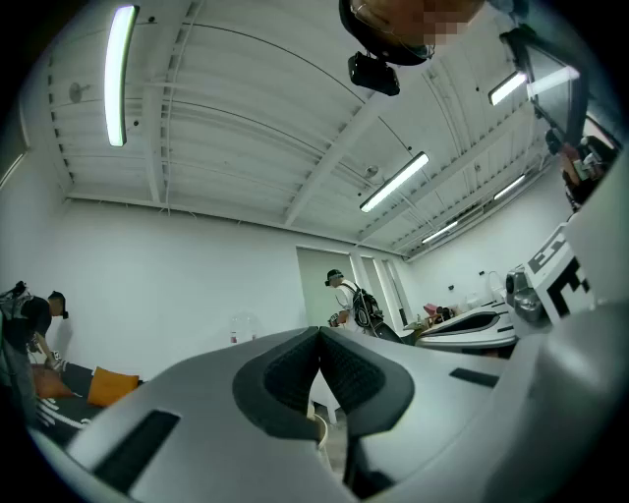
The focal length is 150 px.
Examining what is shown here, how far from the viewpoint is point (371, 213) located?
2855mm

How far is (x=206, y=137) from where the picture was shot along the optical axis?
1.122 m

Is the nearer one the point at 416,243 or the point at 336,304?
the point at 336,304

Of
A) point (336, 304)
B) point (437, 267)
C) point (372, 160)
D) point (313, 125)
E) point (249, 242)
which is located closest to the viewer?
point (313, 125)

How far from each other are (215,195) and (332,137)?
5.665 ft

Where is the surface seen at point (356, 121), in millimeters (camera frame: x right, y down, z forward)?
(431, -1352, 1221)

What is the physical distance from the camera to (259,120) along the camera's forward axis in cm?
114.2

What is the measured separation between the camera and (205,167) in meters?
1.418

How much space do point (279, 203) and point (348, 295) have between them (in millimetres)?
1676

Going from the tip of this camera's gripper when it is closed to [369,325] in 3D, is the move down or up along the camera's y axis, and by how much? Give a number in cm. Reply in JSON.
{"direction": "down", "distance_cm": 71.1}

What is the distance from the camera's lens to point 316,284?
2.483 metres

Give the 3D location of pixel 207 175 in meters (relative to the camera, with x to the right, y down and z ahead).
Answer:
(-1.349, -0.956, 1.514)

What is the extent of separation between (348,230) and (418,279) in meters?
3.554

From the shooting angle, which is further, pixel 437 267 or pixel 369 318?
pixel 437 267

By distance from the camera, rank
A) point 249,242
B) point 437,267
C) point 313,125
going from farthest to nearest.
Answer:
point 437,267 → point 249,242 → point 313,125

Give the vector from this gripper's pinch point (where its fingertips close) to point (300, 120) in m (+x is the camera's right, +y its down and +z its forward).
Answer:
(-0.157, -1.396, 1.116)

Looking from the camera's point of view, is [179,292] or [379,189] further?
[379,189]

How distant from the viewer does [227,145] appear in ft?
4.211

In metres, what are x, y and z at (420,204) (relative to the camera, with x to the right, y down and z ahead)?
(2.284, -1.001, 2.746)

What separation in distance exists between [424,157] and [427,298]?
4.725 metres

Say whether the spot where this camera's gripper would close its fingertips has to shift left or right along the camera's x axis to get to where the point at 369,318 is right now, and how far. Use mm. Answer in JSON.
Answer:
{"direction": "right", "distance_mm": 550}

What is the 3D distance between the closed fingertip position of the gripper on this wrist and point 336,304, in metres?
2.568

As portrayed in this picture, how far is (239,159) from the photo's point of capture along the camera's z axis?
57.86 inches

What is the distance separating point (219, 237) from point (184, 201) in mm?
735

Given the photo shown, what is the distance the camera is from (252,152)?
4.718 ft

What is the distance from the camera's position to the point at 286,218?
235.9 centimetres

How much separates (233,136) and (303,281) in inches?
85.24
